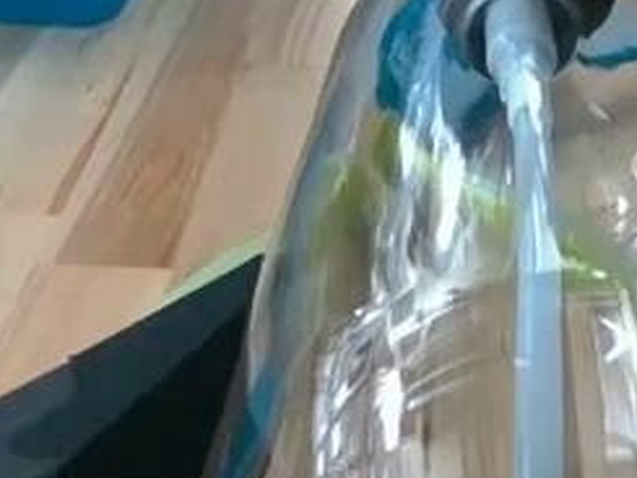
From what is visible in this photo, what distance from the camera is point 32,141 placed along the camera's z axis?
1.140ft

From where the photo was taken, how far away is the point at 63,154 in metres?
0.341

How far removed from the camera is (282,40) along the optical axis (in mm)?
392

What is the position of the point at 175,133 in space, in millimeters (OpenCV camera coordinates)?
(-54, -42, 347)

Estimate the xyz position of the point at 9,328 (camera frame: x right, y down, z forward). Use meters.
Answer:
(-0.091, 0.026, 0.285)

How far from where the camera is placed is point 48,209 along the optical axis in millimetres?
321

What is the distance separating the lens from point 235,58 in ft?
1.255

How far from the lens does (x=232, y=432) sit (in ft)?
0.299

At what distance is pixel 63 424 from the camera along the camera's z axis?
0.233 ft

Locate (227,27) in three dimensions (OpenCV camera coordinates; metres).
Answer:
(-0.041, -0.099, 0.401)

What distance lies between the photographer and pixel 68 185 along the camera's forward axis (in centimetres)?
32.9

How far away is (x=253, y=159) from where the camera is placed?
33.6 centimetres
